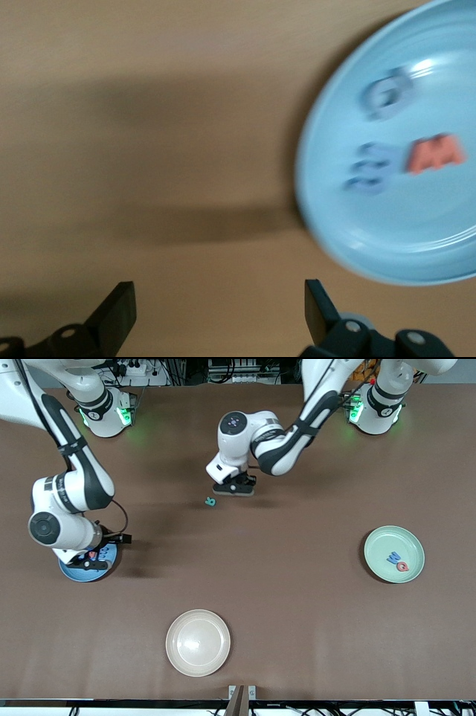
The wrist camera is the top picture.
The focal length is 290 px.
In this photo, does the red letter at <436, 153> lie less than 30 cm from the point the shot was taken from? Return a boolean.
True
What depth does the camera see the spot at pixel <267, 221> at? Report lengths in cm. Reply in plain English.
From the viewpoint of this photo, the spot at pixel <267, 221> is 22.9 cm away.
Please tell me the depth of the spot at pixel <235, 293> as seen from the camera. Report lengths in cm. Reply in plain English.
Looking through the camera, the spot at pixel <235, 293> is about 25.8 cm away.
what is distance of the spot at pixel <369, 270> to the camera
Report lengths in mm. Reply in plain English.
Along the camera's viewing axis, the spot at pixel <369, 270> is 219 mm out.
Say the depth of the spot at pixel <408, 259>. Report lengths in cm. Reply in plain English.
From the viewpoint of this photo, the spot at pixel <408, 259> is 22.5 cm away.
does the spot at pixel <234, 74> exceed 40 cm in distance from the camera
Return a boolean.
False
